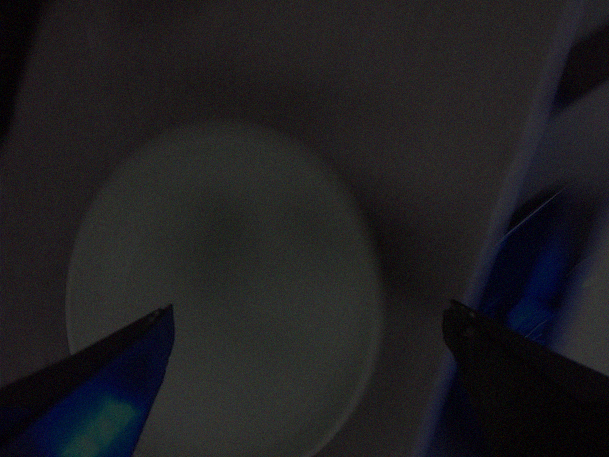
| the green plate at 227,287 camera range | 27.2 centimeters |
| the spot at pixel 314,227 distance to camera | 25.4 centimeters |
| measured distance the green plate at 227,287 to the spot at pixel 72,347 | 10.6 centimeters |
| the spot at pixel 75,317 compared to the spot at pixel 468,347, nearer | the spot at pixel 468,347 |
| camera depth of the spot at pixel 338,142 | 25.6 centimeters |
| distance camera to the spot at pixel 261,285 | 26.5 centimeters |
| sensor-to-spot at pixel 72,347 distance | 27.5 centimeters |
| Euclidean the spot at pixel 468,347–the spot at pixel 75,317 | 26.1 centimeters |
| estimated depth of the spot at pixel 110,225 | 28.2 centimeters |
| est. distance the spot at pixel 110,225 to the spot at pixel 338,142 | 15.6 centimeters |
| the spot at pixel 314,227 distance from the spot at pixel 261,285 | 5.0 centimeters |
